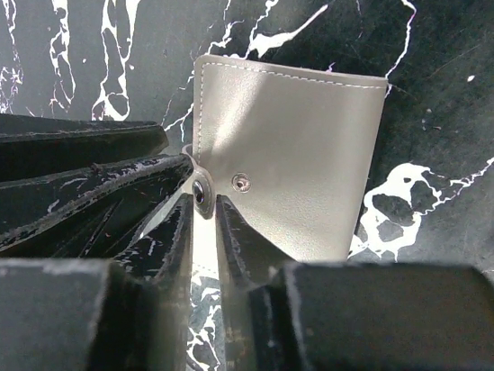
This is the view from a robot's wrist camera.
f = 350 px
Left or right of the gripper: the grey case at pixel (294,128)? Tell me briefly.
For alignment with the grey case at pixel (294,128), the direction of travel is right.

What's the camera's distance to the grey case at pixel (294,128)? No need to be exact. Tell me briefly.
In camera coordinates, the grey case at pixel (294,128) has a depth of 14 centimetres.

